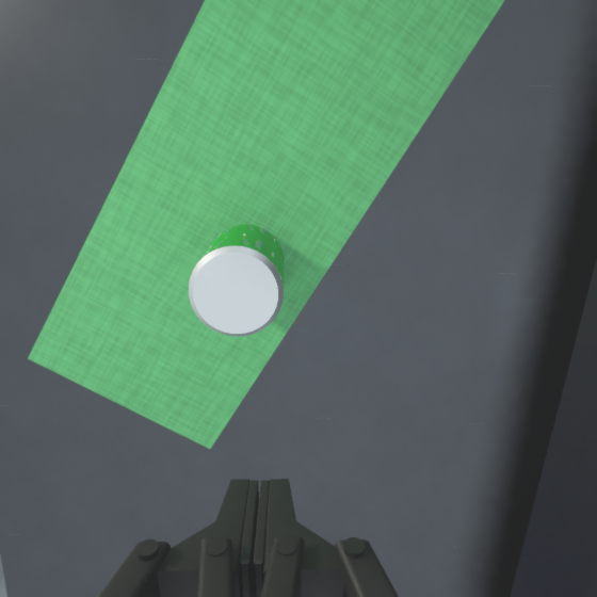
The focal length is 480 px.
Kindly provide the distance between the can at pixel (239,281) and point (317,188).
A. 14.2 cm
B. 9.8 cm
A

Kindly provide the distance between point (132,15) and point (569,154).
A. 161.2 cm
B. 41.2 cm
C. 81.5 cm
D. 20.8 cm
B

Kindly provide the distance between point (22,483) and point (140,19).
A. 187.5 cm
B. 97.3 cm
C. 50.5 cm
C

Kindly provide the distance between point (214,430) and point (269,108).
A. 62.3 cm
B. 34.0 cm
B

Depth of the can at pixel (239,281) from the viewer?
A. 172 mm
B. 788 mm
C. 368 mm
C

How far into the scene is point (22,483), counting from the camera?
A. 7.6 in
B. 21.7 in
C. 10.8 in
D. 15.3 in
B

